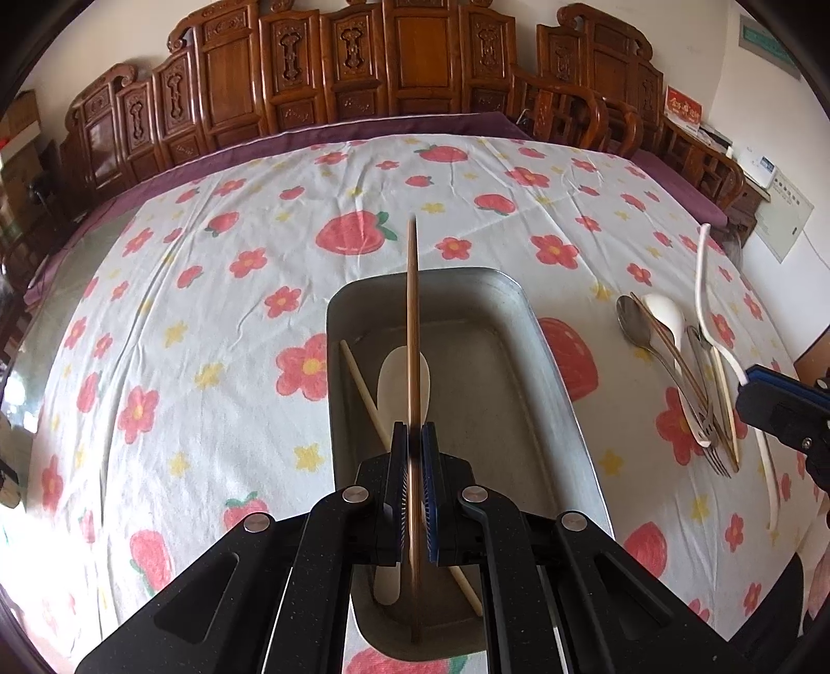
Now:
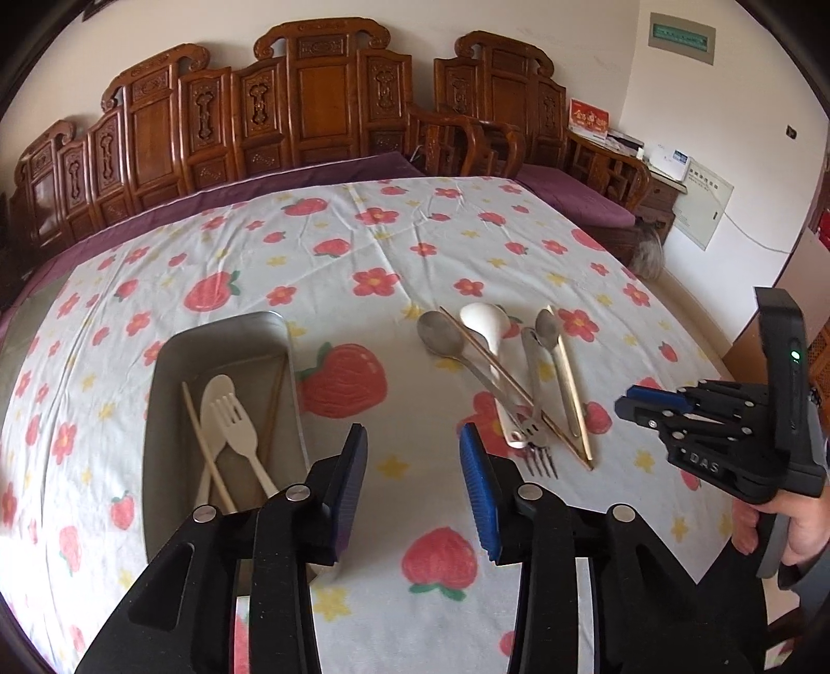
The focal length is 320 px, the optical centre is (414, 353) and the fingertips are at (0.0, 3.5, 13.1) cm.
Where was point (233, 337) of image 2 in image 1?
[432, 293]
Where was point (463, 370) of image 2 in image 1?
[655, 362]
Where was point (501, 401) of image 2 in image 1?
[687, 399]
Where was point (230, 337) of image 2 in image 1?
[427, 293]
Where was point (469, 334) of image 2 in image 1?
[658, 325]
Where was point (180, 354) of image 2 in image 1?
[351, 308]
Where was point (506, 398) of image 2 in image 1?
[689, 396]
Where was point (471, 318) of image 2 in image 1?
[657, 308]
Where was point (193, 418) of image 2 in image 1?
[364, 393]
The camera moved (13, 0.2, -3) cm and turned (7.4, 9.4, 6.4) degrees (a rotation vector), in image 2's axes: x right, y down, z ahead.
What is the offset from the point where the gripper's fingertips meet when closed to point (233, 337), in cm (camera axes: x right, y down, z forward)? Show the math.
Same point in image 1: (432, 293)
Lens distortion: too large to triangulate
Estimated depth ~ 24.4 cm
Right of the camera ~ -15.6 cm
Down from the camera ~ -1.4 cm
From the fingertips = (right, down, depth) - fingertips = (-15.6, -1.4, 24.4) - (0.0, 3.5, 13.1) = (-15.6, -4.9, 11.3) cm
Would closing now pinch that exact spot? no
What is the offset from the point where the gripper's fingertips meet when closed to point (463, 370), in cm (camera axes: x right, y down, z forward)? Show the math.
Same point in image 1: (655, 362)
Lens distortion: too large to triangulate
Estimated depth ~ 28.4 cm
Right of the camera = (x - centre x) * depth / focal length = (463 - 414) * 28.4 / 320 = 4.3 cm
Down from the camera = (y - centre y) * depth / focal length = (370 - 353) * 28.4 / 320 = 1.5 cm
From the fingertips = (right, down, depth) - fingertips = (4.3, 1.5, 28.4) - (0.0, 3.5, 13.1) = (4.3, -2.0, 15.3) cm
Would closing now pinch that exact spot? no
